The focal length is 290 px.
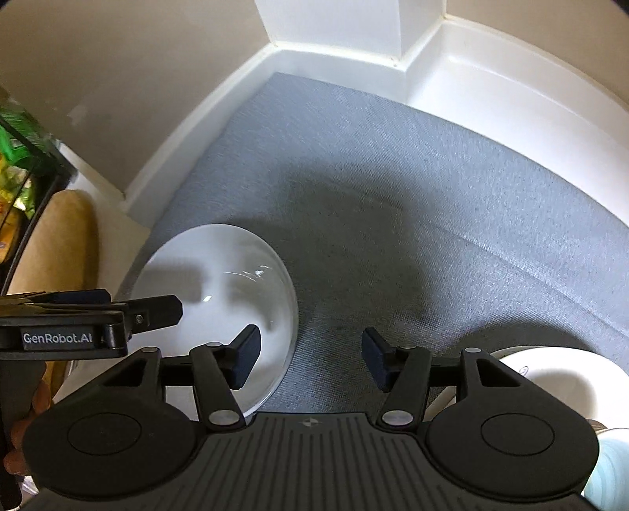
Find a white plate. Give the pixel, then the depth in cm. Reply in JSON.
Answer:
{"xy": [549, 369], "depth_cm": 13.3}

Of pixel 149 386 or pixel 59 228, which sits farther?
pixel 59 228

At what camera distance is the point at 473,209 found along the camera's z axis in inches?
7.81

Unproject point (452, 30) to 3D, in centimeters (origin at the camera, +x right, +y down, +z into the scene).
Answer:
(15.9, -26.7, 22.9)

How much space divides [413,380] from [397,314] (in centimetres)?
11.8

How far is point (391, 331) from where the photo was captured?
0.184 meters

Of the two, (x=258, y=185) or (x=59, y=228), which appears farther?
(x=59, y=228)

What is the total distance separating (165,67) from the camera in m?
0.180

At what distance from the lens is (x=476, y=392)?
0.062 metres

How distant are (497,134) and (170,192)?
312mm

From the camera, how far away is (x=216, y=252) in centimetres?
17.4

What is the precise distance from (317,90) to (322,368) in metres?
0.248

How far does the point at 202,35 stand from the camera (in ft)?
0.610

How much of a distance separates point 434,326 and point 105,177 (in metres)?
0.272

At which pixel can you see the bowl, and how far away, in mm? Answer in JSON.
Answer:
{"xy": [219, 267], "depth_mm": 181}

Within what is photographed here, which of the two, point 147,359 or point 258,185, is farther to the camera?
point 258,185

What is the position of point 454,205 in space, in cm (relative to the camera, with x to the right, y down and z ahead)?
(10.7, -4.4, 20.3)

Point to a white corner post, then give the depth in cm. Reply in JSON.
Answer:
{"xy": [334, 24], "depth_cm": 19.8}

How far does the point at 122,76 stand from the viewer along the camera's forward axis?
0.154 meters

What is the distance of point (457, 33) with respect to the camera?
9.05 inches

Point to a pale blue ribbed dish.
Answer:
[613,467]
